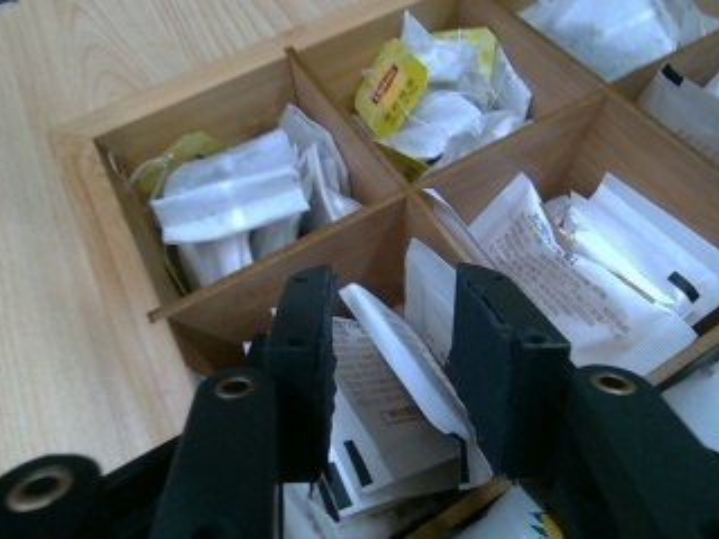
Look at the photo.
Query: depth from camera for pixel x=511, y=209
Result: 14.8 cm
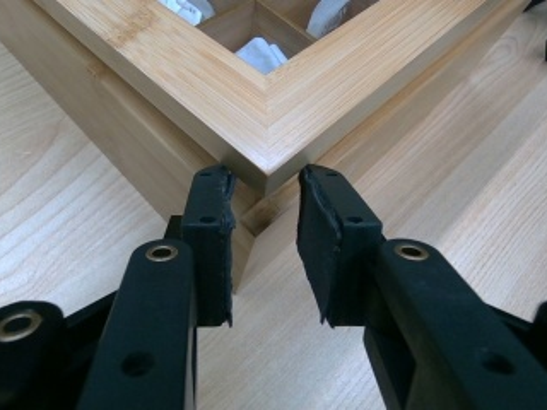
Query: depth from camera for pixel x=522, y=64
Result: 29.4 cm
